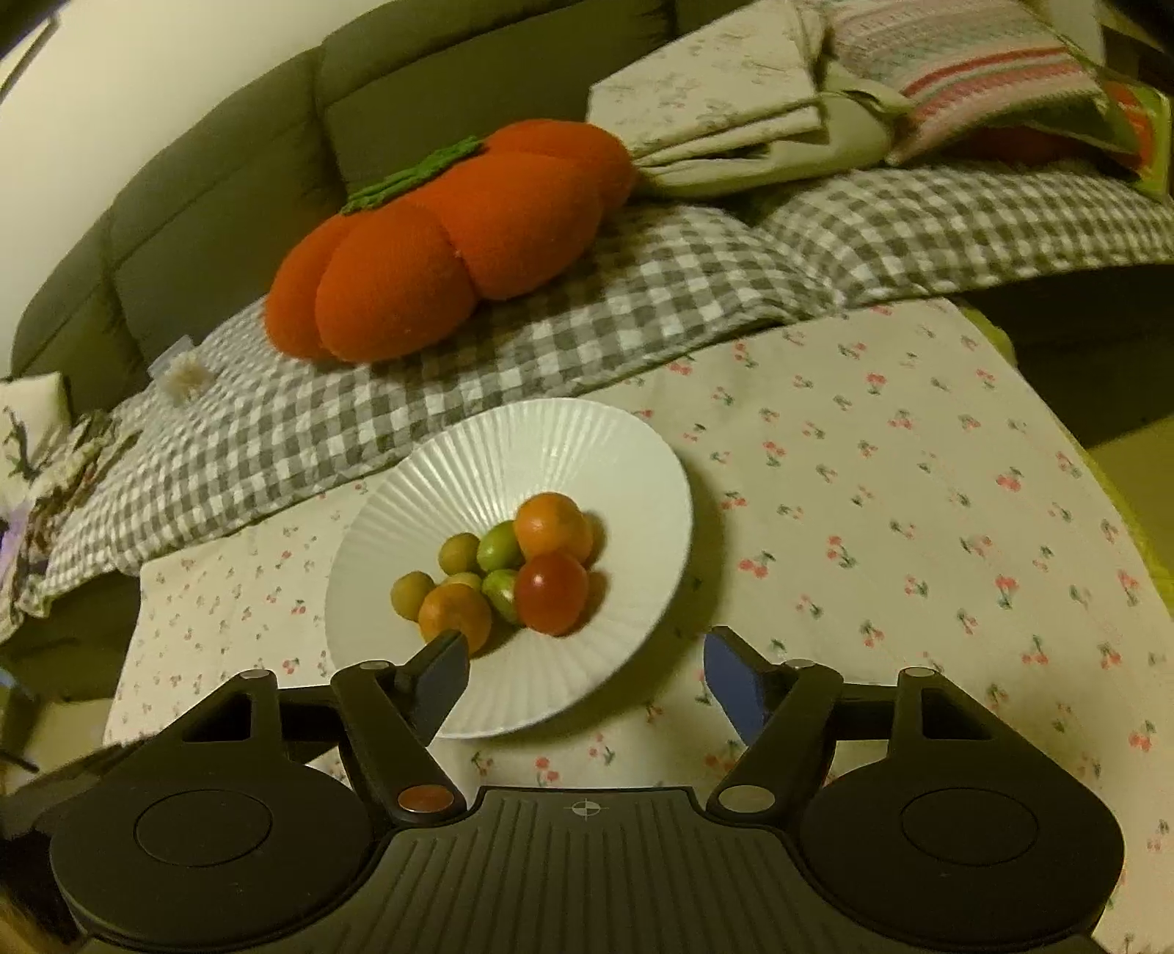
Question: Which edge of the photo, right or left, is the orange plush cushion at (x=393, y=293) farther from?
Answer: Right

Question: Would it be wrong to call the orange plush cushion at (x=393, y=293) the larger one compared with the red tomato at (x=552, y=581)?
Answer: No

